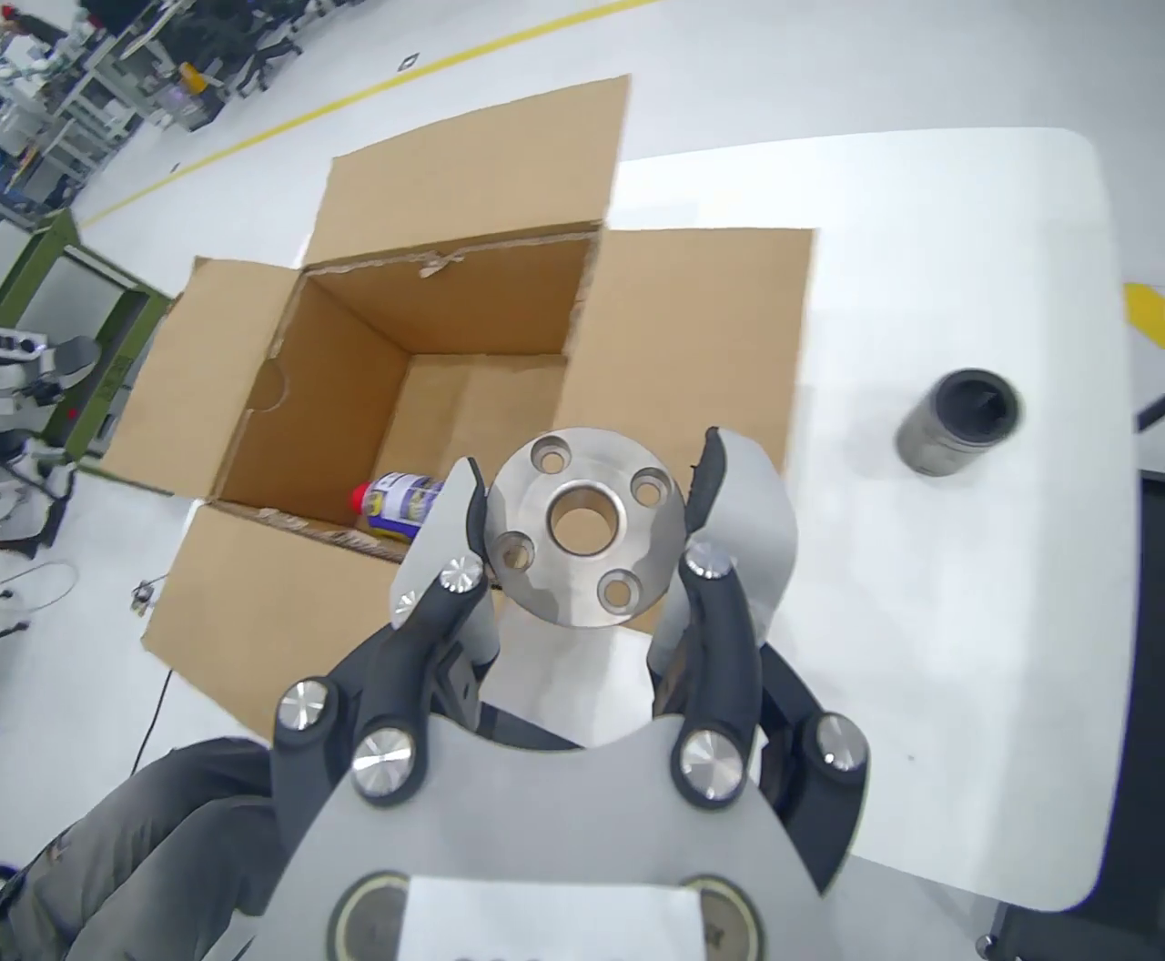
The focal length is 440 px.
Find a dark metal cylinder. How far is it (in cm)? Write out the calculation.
Location: (956, 420)
Opposite edges: (926, 392), (984, 450)
Size in pixels = sqrt((984 - 926)**2 + (450 - 392)**2) = 82 px
Physical size ~ 4.6 cm
Distance = focal length * physical size / size in pixels = 440 * 4.6 / 82 = 24.7 cm
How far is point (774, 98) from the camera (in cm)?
129.1
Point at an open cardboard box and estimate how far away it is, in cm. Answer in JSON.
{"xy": [701, 300], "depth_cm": 23.9}
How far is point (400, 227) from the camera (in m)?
0.350
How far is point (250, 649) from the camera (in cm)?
27.3
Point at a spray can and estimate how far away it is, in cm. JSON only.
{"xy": [400, 505], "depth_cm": 38.6}
